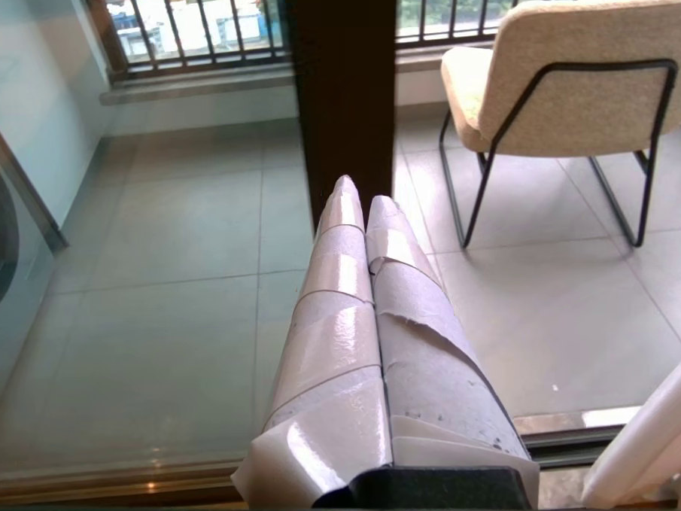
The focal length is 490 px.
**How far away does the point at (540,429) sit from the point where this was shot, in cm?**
118.2 cm

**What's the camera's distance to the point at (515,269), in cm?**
154.0 cm

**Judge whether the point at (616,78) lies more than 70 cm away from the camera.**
yes

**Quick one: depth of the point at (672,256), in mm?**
1565 mm

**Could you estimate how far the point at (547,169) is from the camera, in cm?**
187.1 cm

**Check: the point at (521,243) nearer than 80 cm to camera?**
no

